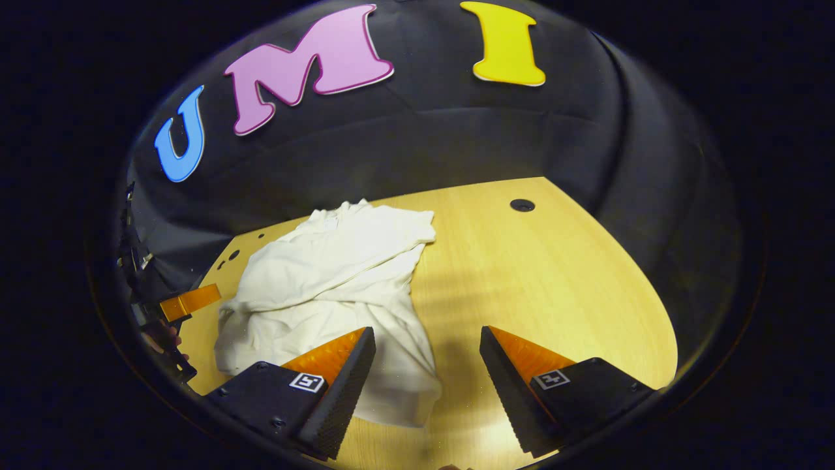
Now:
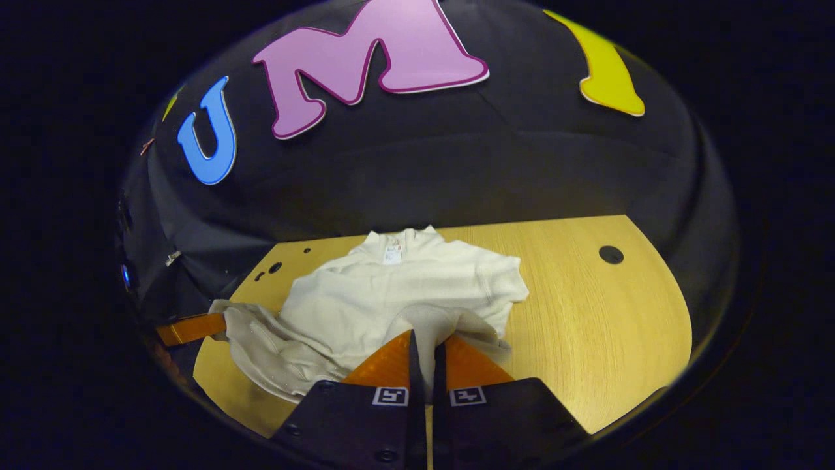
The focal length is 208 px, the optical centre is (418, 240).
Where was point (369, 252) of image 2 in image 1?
[312, 225]
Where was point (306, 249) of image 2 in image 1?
[260, 235]
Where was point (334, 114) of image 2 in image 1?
[281, 113]
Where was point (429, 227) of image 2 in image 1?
[362, 200]
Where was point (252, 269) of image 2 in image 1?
[215, 261]
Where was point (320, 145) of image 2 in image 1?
[270, 137]
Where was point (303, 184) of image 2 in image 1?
[257, 172]
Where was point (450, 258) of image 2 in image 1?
[376, 218]
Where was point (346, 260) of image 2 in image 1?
[293, 234]
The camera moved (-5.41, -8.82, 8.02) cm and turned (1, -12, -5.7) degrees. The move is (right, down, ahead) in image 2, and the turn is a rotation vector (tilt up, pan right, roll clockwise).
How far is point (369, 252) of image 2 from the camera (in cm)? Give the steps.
Same point in image 1: (312, 225)
Lens distortion: too large to triangulate
Depth ≈ 46.7 cm
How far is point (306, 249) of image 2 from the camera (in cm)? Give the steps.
Same point in image 1: (260, 235)
Lens distortion: too large to triangulate
Depth ≈ 56.7 cm
